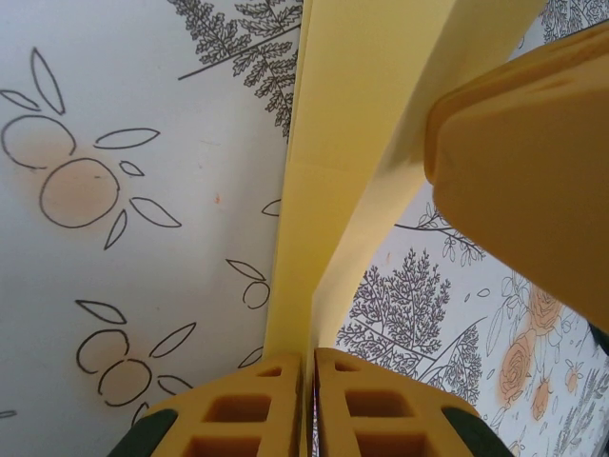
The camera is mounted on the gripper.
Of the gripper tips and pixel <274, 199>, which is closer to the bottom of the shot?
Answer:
the gripper tips
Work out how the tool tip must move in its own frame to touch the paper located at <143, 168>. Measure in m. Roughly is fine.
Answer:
0.03 to the left, 0.05 up, 0.00 back
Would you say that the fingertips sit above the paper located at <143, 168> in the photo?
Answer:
no
